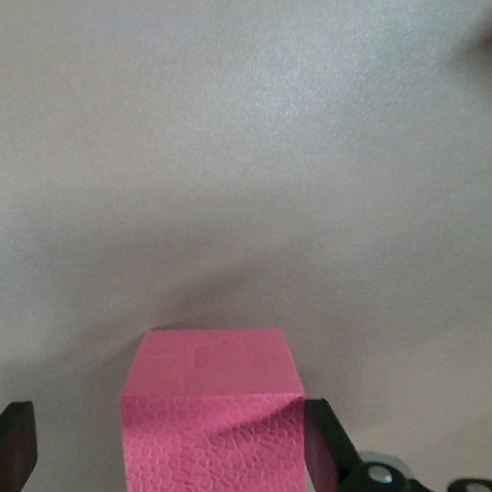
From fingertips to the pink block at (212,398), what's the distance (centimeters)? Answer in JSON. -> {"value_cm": 2.7}
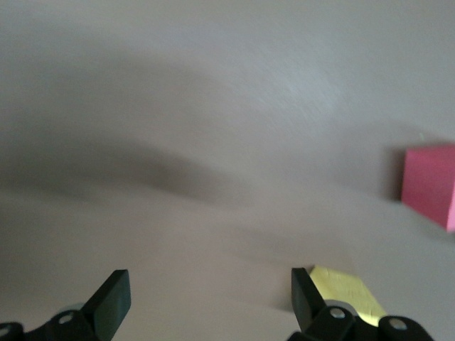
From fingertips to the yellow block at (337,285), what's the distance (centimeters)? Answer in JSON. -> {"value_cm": 19.1}
